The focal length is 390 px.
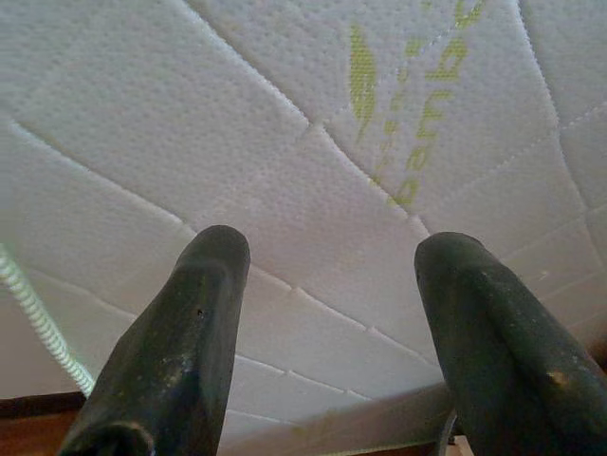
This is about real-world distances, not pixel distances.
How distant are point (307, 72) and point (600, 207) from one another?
24.7 cm

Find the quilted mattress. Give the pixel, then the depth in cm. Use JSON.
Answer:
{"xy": [312, 142], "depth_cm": 20.7}

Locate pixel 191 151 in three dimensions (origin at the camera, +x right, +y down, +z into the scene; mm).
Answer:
(-58, -42, 202)

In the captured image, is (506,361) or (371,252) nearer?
(506,361)

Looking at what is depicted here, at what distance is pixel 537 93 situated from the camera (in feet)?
0.659

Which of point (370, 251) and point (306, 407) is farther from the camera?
point (306, 407)

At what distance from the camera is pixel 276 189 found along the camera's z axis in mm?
228

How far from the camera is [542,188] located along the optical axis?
0.255 metres

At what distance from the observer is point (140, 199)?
22.2cm

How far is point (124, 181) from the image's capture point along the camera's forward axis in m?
0.212

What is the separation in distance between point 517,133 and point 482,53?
2.38 inches

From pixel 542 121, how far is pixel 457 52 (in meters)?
0.075

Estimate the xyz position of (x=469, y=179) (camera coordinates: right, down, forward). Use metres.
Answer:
(0.106, -0.033, 0.241)

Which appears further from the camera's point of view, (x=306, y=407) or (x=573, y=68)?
(x=306, y=407)

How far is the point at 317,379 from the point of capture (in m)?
0.443

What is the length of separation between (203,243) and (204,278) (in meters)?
0.020

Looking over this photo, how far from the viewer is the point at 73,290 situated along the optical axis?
274 millimetres

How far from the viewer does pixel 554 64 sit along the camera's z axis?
190 mm
